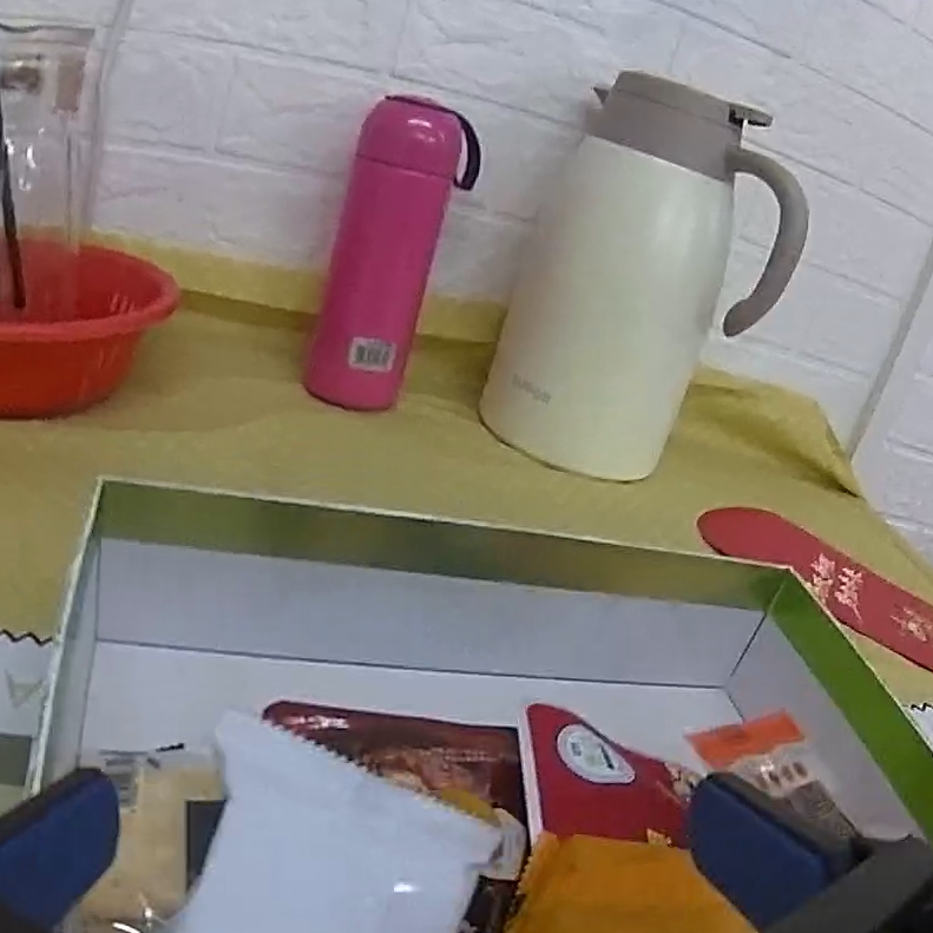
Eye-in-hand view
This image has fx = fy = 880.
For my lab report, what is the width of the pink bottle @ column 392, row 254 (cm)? 6.3 cm
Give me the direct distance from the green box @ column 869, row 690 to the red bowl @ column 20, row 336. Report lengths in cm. 40.1 cm
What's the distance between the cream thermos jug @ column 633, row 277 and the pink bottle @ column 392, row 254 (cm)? 14.7 cm
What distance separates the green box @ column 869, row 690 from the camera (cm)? 29.6 cm
